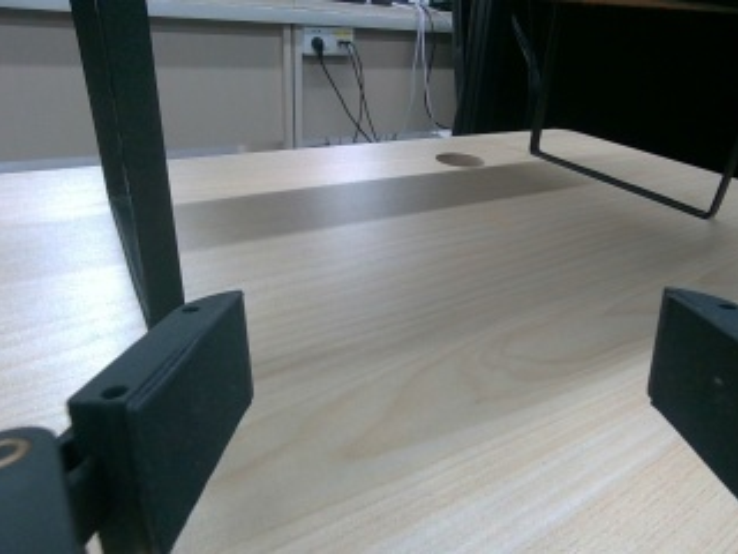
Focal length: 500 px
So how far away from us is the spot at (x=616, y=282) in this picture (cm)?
34.7
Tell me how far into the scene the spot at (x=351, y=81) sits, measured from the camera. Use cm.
149.0
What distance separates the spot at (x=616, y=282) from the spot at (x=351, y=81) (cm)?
130.3
